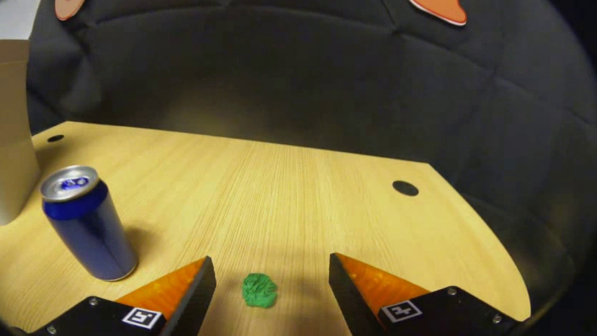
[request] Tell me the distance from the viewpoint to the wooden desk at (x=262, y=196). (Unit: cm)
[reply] Approximately 32.0 centimetres.
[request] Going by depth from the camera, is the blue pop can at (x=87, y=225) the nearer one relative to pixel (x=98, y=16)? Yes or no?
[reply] Yes
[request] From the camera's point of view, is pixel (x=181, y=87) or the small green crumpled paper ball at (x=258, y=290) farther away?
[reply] Pixel (x=181, y=87).
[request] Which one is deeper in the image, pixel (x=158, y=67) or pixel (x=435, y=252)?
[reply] I'd go with pixel (x=158, y=67).
